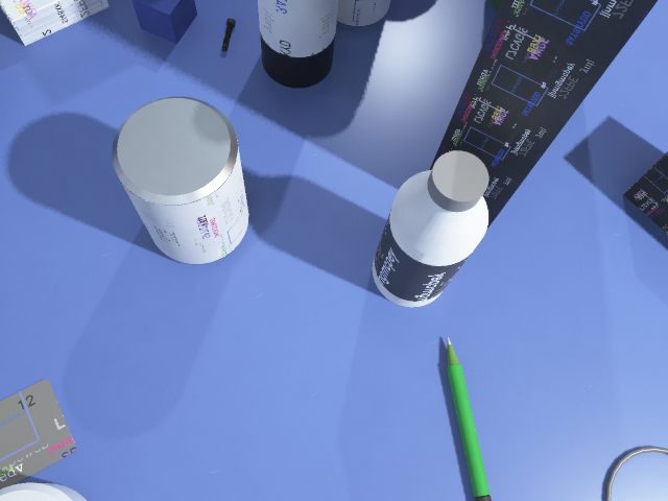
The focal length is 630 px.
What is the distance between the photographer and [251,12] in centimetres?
54.7

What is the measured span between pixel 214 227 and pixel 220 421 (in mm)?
131

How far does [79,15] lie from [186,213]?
10.35 inches

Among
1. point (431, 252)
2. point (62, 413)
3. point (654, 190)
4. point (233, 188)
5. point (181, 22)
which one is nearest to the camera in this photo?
point (431, 252)

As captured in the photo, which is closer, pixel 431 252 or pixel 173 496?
pixel 431 252

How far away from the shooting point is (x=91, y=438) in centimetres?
41.4

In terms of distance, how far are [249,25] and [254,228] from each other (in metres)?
0.189

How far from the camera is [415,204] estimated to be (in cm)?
35.3

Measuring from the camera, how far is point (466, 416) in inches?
16.70

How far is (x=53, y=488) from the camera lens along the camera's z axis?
0.373m

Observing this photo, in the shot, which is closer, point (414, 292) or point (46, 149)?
point (414, 292)

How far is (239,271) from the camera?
46.2cm

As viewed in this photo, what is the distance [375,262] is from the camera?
451mm

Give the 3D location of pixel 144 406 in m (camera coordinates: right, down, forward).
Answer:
(-0.128, 0.105, 0.424)

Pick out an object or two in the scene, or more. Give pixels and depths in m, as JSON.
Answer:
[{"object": "pen", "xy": [467, 427], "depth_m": 0.422}, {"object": "can", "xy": [184, 177], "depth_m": 0.364}, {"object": "bottle", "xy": [432, 230], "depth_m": 0.351}]

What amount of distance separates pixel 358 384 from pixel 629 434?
19.2 centimetres

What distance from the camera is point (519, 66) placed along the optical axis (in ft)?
1.052

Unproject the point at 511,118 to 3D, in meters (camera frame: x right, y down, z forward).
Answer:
(0.101, -0.075, 0.357)
